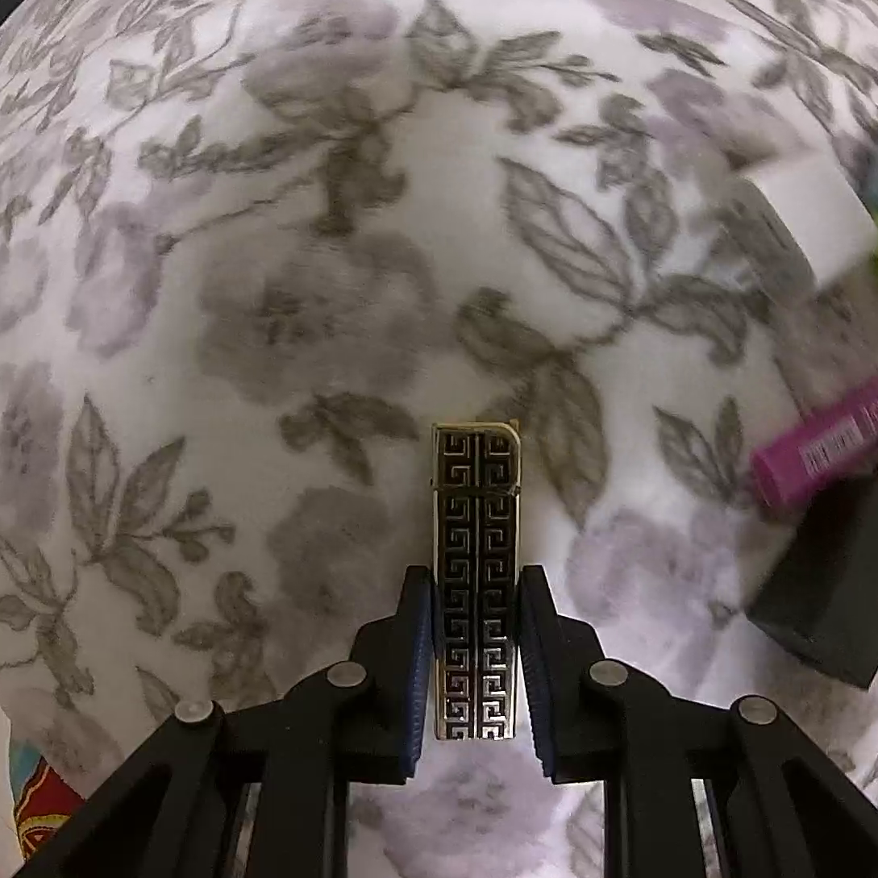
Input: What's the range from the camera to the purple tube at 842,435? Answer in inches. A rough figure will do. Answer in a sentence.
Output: The distance between the lens and the purple tube at 842,435 is 5 inches.
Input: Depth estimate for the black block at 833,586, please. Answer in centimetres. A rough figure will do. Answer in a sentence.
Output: Measured from the camera, the black block at 833,586 is 10 centimetres away.
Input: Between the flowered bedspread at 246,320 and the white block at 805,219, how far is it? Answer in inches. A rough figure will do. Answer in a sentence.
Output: The actual distance between the white block at 805,219 and the flowered bedspread at 246,320 is close to 7 inches.
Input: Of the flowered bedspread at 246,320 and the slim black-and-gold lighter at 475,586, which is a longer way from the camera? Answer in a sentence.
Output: Ranking the flowered bedspread at 246,320 and the slim black-and-gold lighter at 475,586 by depth, the farther comes out as the flowered bedspread.
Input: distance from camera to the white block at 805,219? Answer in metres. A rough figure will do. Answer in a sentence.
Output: The depth of the white block at 805,219 is 0.11 metres.
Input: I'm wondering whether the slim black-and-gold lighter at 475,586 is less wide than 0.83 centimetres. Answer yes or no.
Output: No
